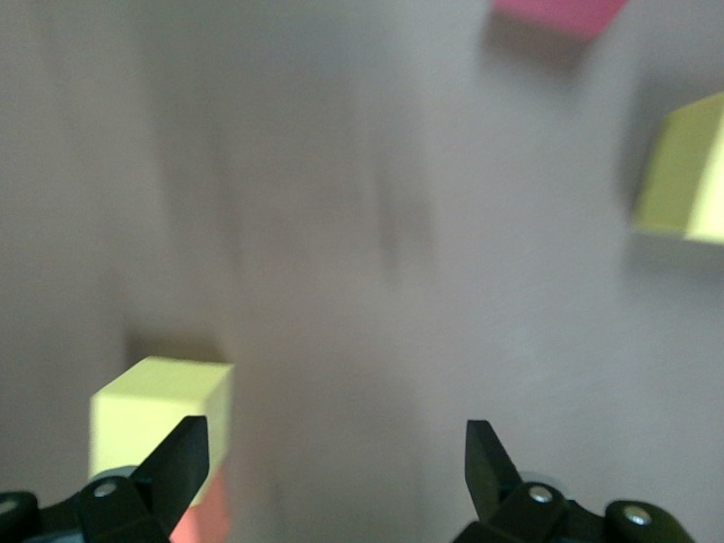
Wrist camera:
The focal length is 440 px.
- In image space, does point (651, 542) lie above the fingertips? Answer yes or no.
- No
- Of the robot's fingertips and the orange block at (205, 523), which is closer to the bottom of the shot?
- The orange block at (205, 523)
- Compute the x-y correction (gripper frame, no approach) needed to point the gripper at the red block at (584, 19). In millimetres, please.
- 123 mm right and 189 mm up
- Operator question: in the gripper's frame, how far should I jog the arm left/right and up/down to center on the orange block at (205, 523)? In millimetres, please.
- 87 mm left and 95 mm down
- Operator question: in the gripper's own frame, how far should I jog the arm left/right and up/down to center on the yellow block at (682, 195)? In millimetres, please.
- 163 mm right and 97 mm up
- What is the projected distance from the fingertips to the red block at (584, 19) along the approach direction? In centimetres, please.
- 7.7 cm
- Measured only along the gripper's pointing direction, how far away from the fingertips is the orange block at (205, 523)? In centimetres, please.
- 9.0 cm
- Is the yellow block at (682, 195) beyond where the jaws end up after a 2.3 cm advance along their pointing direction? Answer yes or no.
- Yes
